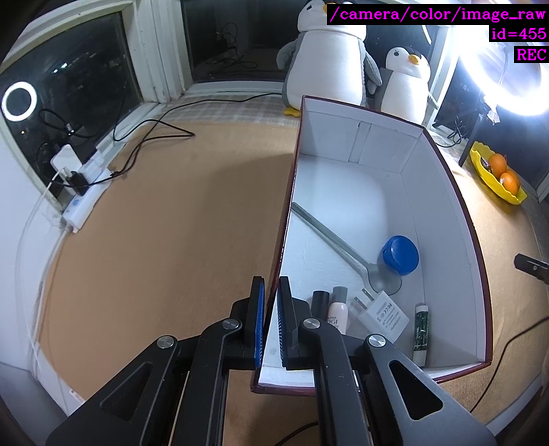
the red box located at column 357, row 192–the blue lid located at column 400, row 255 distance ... 110 mm.
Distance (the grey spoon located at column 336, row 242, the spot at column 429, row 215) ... 133 mm.
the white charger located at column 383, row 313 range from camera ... 170 mm.
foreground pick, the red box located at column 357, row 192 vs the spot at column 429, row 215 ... The spot at column 429, row 215.
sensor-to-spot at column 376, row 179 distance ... 296 mm.
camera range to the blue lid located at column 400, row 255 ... 211 mm.
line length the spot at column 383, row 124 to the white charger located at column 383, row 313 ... 245 mm.
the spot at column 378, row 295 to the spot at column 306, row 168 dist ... 203 mm.
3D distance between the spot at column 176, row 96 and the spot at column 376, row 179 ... 551 mm.
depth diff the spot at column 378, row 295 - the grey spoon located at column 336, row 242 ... -50 mm.
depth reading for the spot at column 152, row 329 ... 181 mm.
